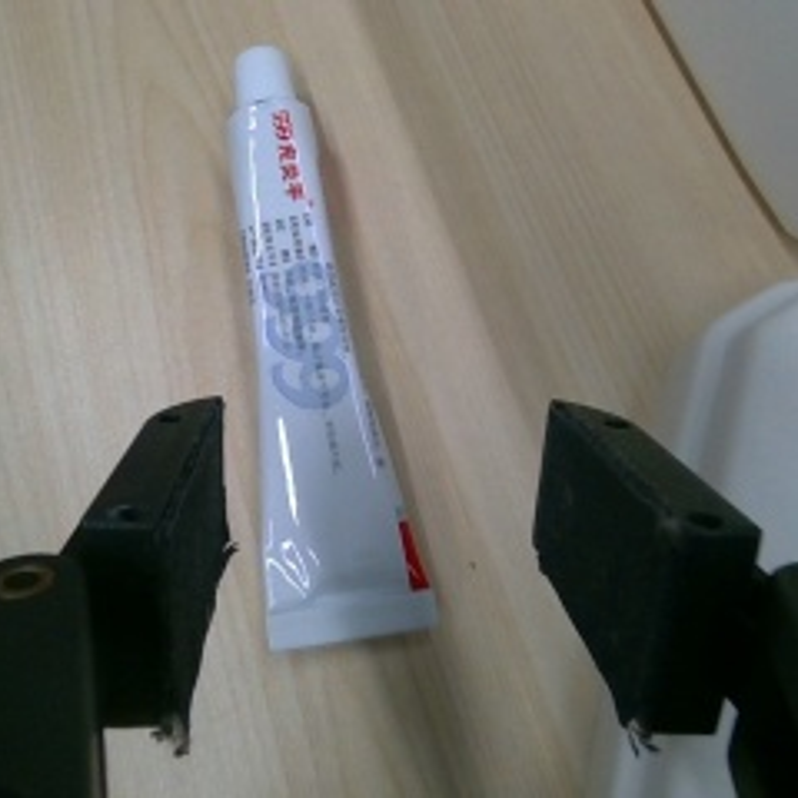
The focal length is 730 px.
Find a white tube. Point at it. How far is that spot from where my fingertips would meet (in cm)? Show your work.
Where the fingertips would meet: at (368, 441), depth ≈ 11.2 cm
White tube: at (344, 573), depth ≈ 14.6 cm
Ahead = object depth - fingertip depth = 14.6 - 11.2 = 3.4 cm
Right of the fingertips ≈ -0.2 cm
Down from the fingertips ≈ 2.9 cm
Straight-line distance = sqrt(ahead^2 + right^2 + down^2) = sqrt(3.4^2 + (-0.2)^2 + 2.9^2) = 4.5 cm
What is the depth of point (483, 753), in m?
0.14
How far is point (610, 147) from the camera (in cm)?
17.3
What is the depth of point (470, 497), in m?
0.16
